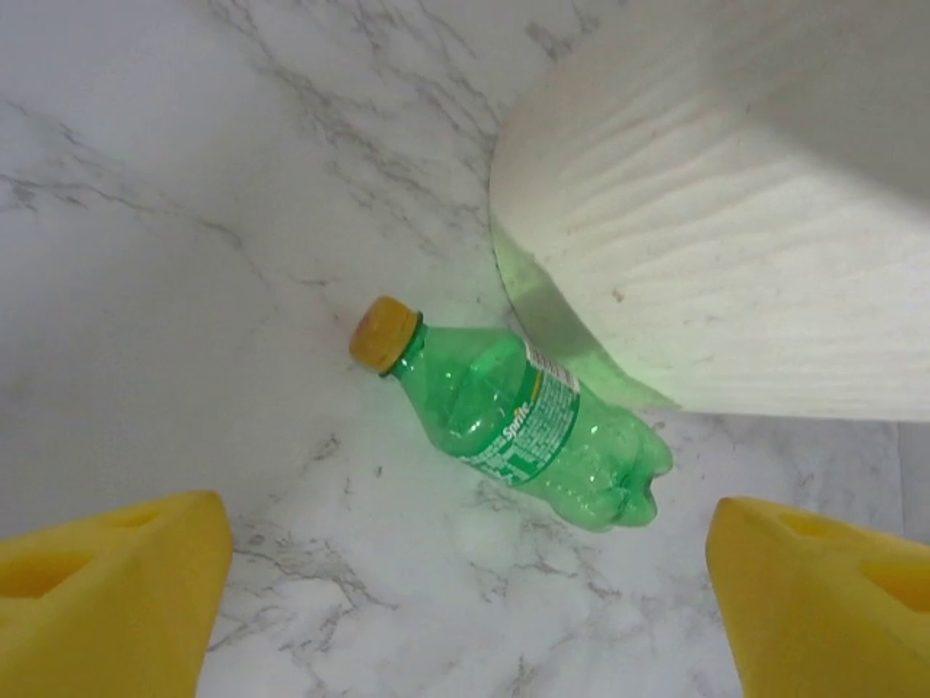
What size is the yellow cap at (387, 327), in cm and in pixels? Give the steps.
Actual size ≈ 2.9 cm
Edge pixels: (364, 363), (403, 304)
Apparent size = sqrt((403 - 364)^2 + (363 - 304)^2) = 71 px
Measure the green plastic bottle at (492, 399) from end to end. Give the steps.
Actual size ≈ 15.2 cm
Edge pixels: (358, 325), (649, 487)
Apparent size = sqrt((649 - 358)^2 + (487 - 325)^2) = 333 px
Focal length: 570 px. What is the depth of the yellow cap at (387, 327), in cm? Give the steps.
Depth = focal length * actual size / apparent size = 570 * 2.9 / 71 = 23.3 cm
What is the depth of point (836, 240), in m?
0.17
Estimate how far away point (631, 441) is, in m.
0.26
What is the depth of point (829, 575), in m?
0.07
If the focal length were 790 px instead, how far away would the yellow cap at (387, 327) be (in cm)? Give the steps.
Depth = focal length * actual size / apparent size = 790 * 2.9 / 71 = 32.3 cm
